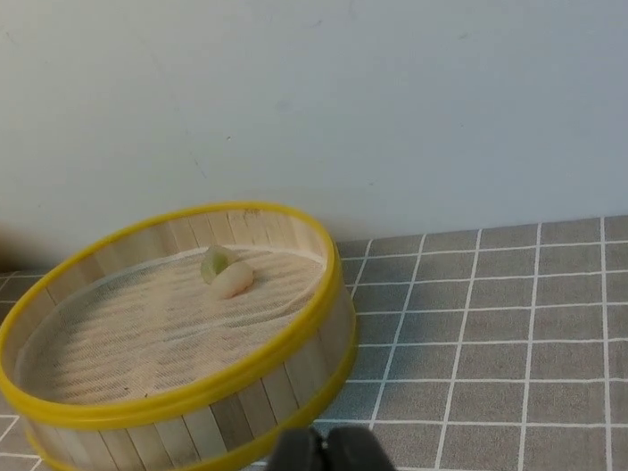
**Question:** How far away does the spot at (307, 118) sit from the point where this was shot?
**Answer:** The camera is 68.7 centimetres from the spot at (307, 118).

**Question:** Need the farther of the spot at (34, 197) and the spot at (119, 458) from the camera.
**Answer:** That's the spot at (34, 197).

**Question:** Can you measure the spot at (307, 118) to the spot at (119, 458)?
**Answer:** Around 32.2 centimetres.

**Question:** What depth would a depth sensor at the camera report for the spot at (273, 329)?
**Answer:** Approximately 59.1 centimetres.

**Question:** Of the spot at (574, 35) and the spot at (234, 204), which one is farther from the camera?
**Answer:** The farther one is the spot at (234, 204).

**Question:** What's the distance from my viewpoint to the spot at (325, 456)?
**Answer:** I'd estimate 10.3 centimetres.

